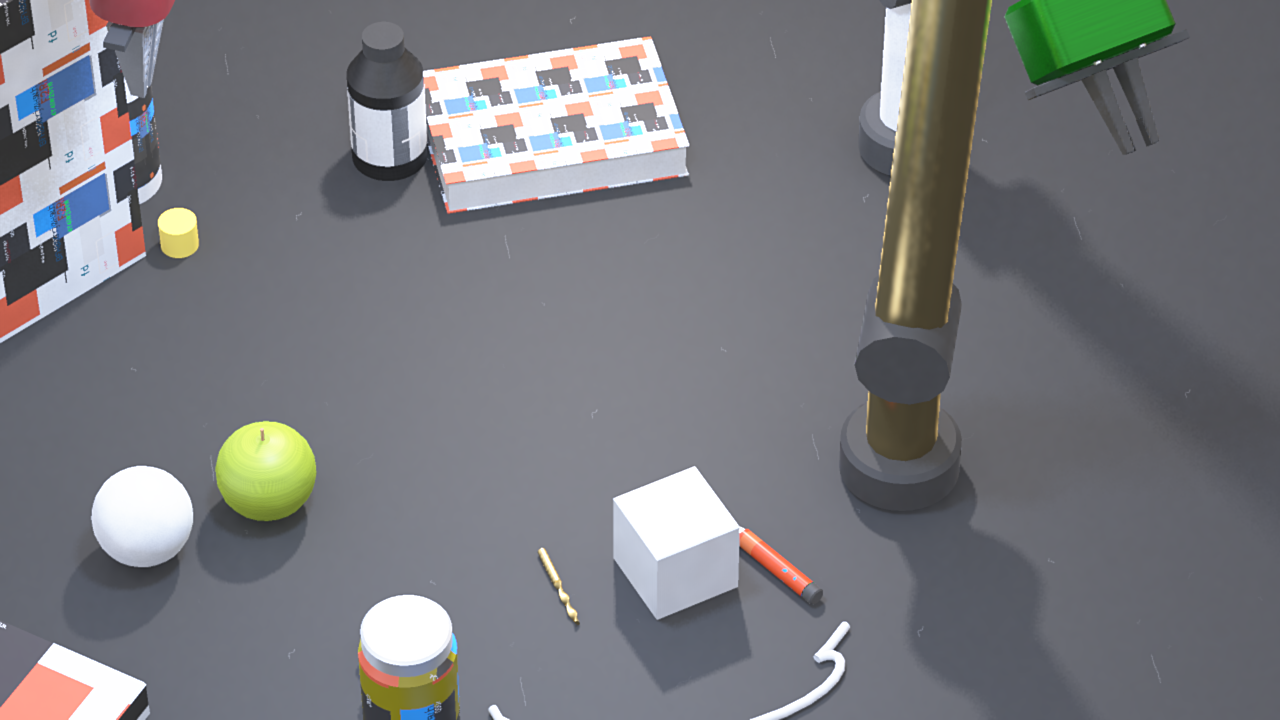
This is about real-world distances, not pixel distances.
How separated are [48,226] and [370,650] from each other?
1.671ft

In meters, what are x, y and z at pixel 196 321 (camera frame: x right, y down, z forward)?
(-0.313, -0.027, 2.825)

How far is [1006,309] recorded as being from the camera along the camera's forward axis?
9.300 ft

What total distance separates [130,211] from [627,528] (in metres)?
0.462

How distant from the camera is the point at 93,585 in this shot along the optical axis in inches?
104.48

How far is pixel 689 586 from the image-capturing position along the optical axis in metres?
2.626

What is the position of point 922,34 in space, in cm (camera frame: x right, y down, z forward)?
(17.1, -19.7, 242.0)

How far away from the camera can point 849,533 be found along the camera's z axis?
105.79 inches

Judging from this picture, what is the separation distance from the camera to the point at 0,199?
2.725m

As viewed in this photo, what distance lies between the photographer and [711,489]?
2633mm

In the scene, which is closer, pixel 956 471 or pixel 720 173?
pixel 956 471

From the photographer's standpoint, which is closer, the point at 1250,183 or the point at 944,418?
the point at 944,418

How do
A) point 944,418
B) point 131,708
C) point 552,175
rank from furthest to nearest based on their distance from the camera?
point 552,175
point 944,418
point 131,708

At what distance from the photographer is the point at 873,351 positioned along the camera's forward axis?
8.533 feet

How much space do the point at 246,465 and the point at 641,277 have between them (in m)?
0.356

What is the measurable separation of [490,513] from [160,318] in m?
0.301

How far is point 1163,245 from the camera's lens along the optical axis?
9.448 feet
